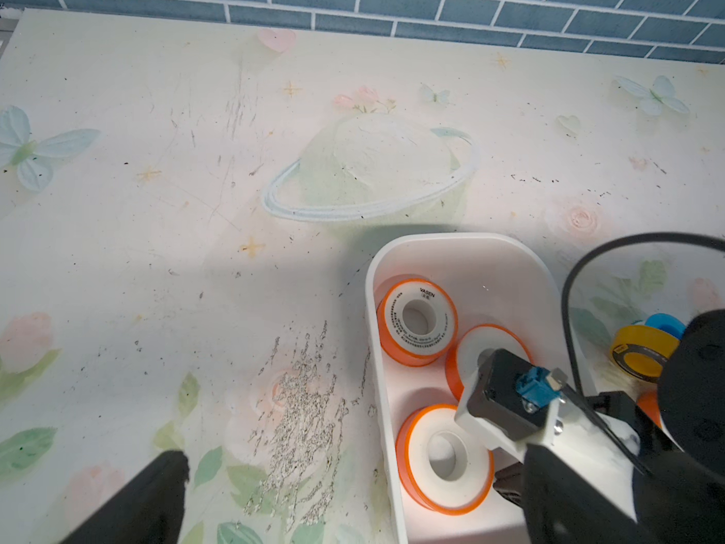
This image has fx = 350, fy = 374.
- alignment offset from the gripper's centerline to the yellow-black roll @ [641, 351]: right 26 centimetres; down 13 centimetres
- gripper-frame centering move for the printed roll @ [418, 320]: right 6 centimetres; down 11 centimetres
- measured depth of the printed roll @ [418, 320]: 33 centimetres
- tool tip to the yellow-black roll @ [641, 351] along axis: 18 centimetres
